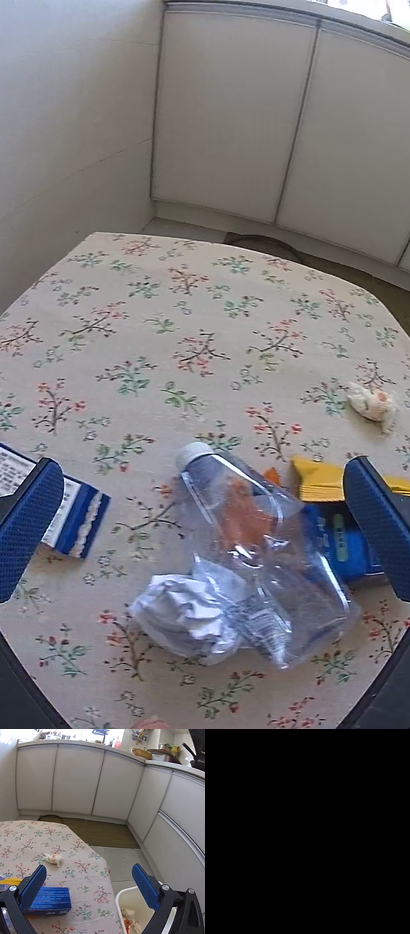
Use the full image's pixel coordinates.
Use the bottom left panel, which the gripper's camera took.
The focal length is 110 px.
the woven mat seen at column 108, row 833 distance to camera ... 1.015 m
the point at column 28, row 784 depth estimate ... 0.735 m
the point at column 101, row 790 camera distance ... 0.931 m
the point at column 82, row 852 camera depth ... 0.394 m
depth reading for the point at column 20, row 905 ... 0.042 m
the point at column 99, row 793 depth (from camera) ... 0.945 m
Euclidean the point at column 28, row 784–the woven mat seen at column 108, row 833 ... 0.903 m
